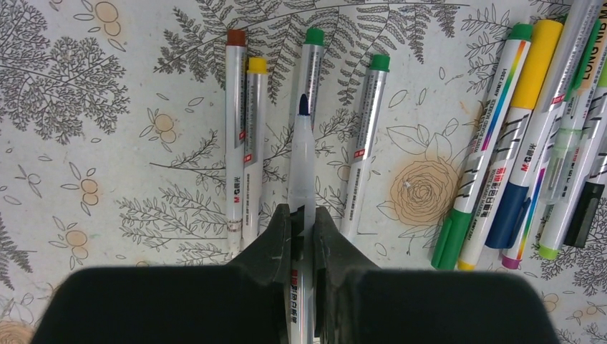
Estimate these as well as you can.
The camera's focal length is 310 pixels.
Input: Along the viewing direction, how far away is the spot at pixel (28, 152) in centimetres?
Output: 17.4 cm.
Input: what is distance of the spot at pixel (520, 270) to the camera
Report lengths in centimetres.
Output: 19.7 cm.
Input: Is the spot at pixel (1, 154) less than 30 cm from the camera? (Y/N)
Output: Y.
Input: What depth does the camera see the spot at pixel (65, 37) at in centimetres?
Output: 15.8 cm.
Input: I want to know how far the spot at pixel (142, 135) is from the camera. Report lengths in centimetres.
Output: 17.2 cm.
